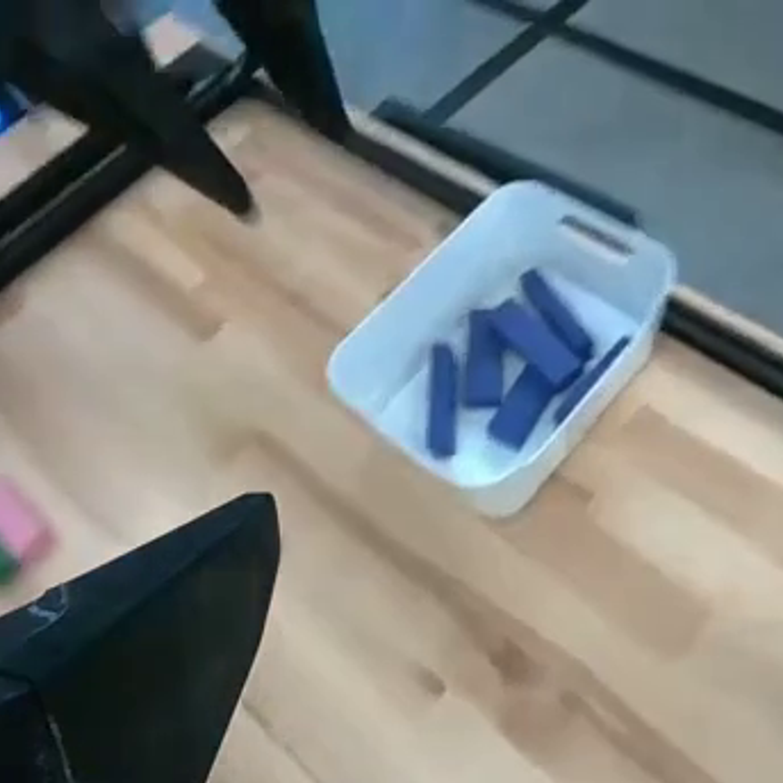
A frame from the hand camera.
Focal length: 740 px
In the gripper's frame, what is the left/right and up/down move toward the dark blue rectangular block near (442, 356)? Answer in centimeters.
left 4.8; down 9.2

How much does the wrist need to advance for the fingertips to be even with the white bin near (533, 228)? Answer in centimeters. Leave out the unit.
42.9

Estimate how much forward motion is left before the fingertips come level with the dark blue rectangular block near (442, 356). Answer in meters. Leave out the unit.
0.392

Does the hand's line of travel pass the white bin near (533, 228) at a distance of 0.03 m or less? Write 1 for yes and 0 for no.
1

